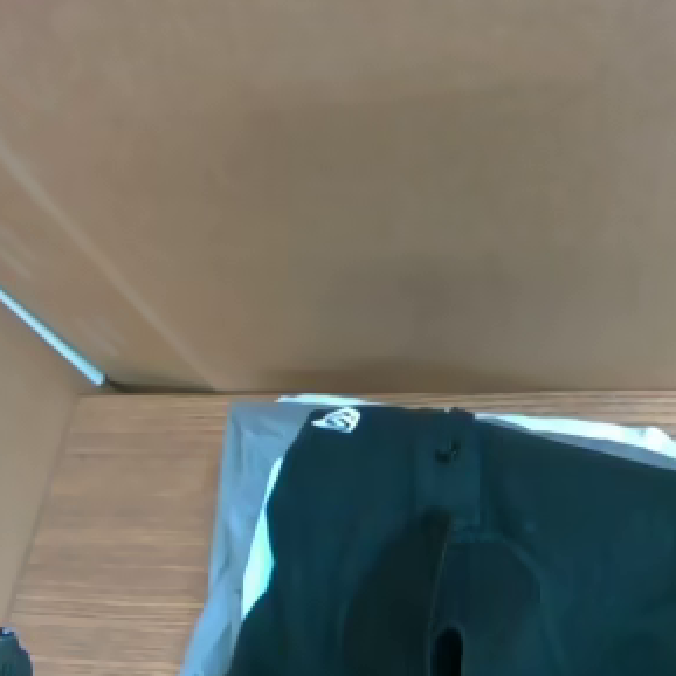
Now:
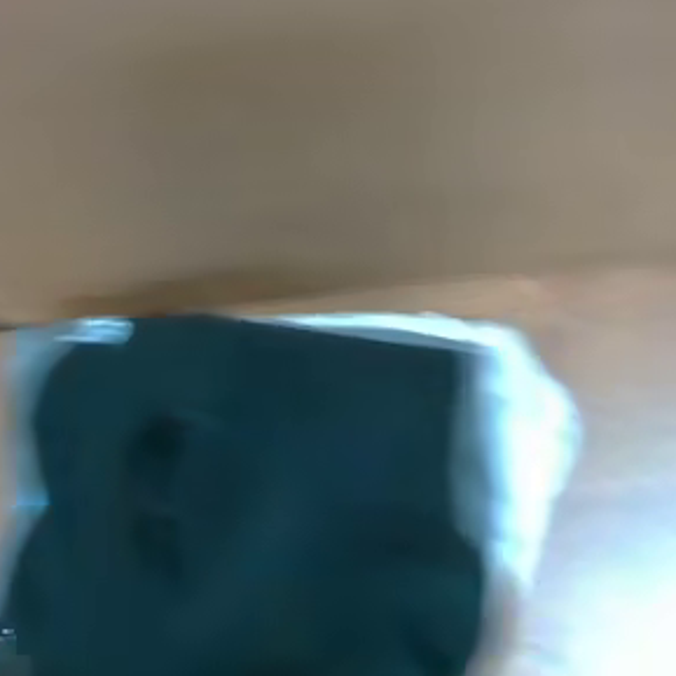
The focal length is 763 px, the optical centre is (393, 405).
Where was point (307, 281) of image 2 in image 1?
[508, 377]
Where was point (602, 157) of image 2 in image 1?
out of view
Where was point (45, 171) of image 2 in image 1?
[301, 258]
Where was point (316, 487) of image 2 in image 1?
[576, 609]
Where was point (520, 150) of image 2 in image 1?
out of view
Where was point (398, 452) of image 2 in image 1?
[653, 579]
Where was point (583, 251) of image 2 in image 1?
out of view
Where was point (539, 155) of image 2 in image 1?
out of view
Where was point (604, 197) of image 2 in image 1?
out of view
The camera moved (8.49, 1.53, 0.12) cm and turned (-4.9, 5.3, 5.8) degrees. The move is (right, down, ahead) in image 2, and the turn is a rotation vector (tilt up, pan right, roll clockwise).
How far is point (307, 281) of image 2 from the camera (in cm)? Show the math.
Match in image 1: (508, 377)
Lens distortion: small
Without the rotation = (508, 377) rotated by (4.9, -5.3, -5.8) degrees = (431, 304)
Shift in x = 431 - 307 = 124 px
Pixels from centre = 431 - 393 = 38 px
Depth = (focal length × move right - pixels from centre × move ahead) / shift = (763 × 8.49 - 38 × 0.12) / 124 = (6477.87 - 4.56) / 124 = 6473.31 / 124 = 52.2 cm
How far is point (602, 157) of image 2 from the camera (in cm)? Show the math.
Match in image 1: out of view, so can't triangulate
Depth by eye ≈ 41.7 cm
